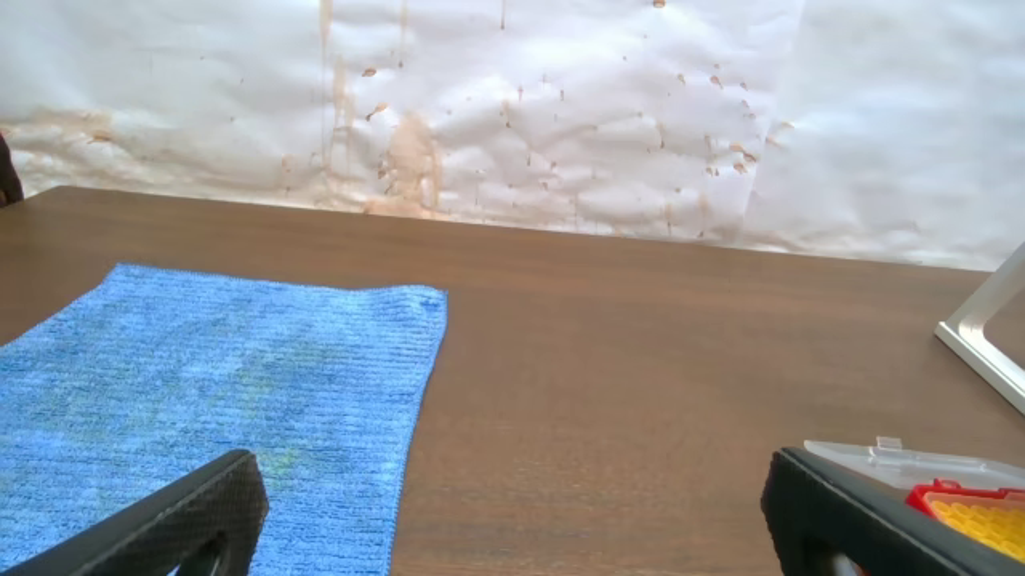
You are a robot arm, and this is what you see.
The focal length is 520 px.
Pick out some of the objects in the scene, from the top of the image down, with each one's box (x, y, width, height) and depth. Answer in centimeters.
1. silver metal stand: [935, 245, 90, 169]; 46.1 cm
2. blue towel: [0, 266, 447, 308]; 34.5 cm
3. clear plastic case: [804, 437, 221, 53]; 33.6 cm

